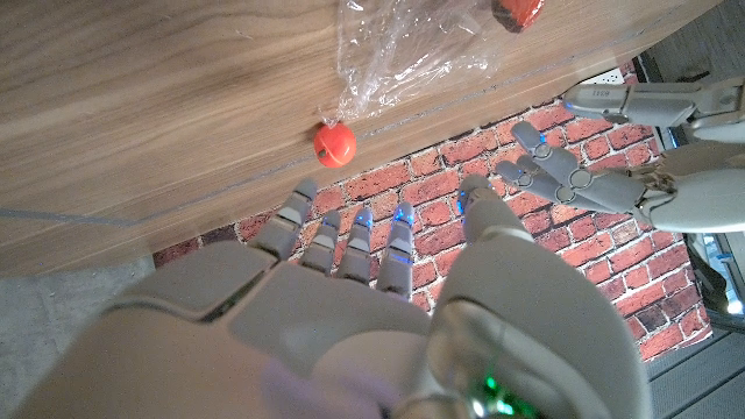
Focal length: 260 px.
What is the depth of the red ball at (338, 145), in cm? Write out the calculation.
True size ≈ 5.5 cm
Endpoints: (314, 145), (355, 145)
Size in the image = 355 − 314 = 41 px
Distance from the camera = focal length × true size ÷ size in the image = 260 × 5.5 ÷ 41 = 34.9 cm
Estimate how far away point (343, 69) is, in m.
0.255
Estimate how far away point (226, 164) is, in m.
0.352
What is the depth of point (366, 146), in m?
0.520
